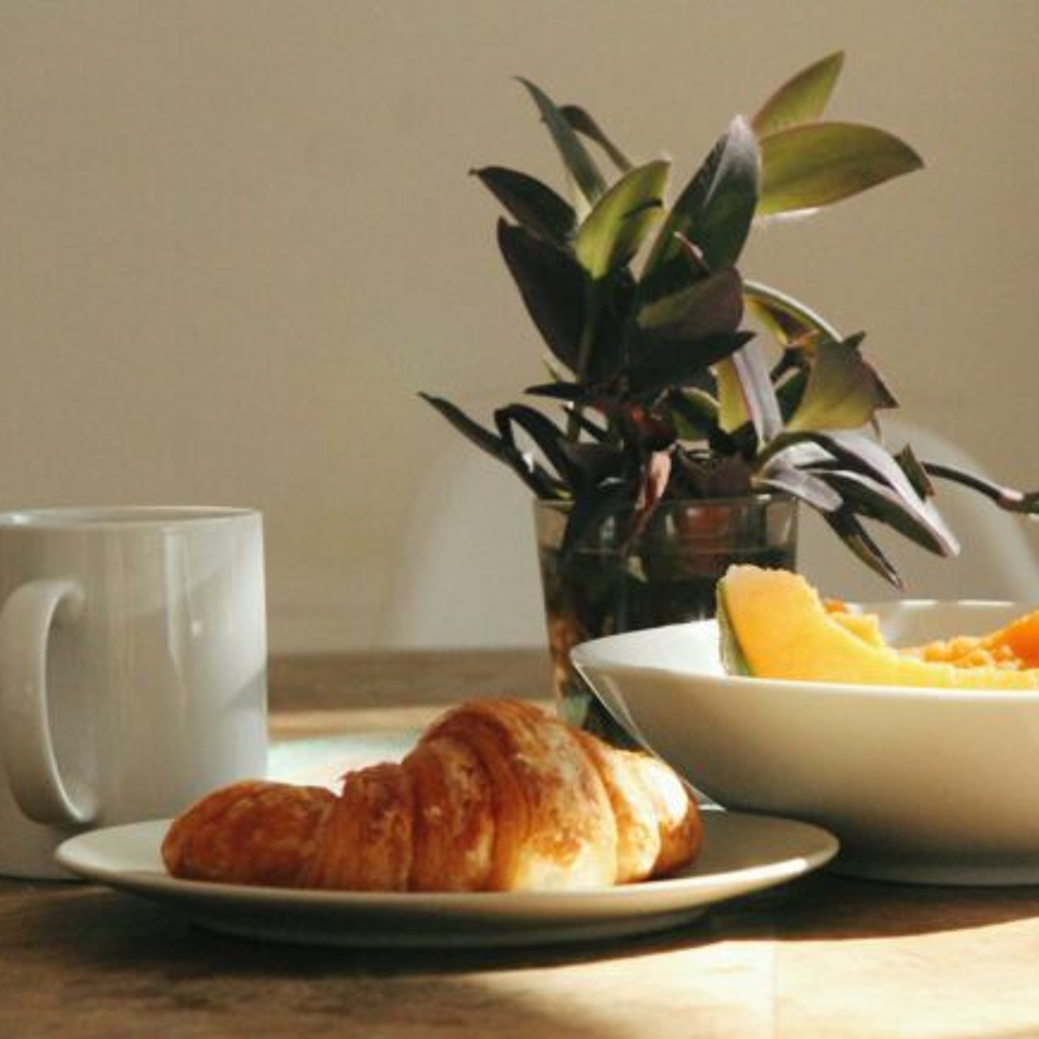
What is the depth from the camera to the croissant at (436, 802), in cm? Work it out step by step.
Edge pixels: (165, 832), (701, 829)
Physical size across the view ≈ 13.3 cm
Apparent size = √((701 - 165)² + (832 - 829)²) = 536 px
Focal length ≈ 3440 px
Depth = focal length × physical size / apparent size = 3440 × 13.3 / 536 = 85.4 cm
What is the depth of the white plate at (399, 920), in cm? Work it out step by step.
Edge pixels: (66, 867), (835, 857)
Physical size across the view ≈ 19.0 cm
Apparent size = √((835 - 66)² + (867 - 857)²) = 769 px
Depth = focal length × physical size / apparent size = 3440 × 19.0 / 769 = 85.0 cm
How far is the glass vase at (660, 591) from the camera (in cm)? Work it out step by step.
Edge pixels: (537, 563), (797, 563)
Physical size across the view ≈ 8.0 cm
Apparent size = 797 - 537 = 260 px
Depth = focal length × physical size / apparent size = 3440 × 8.0 / 260 = 105.8 cm
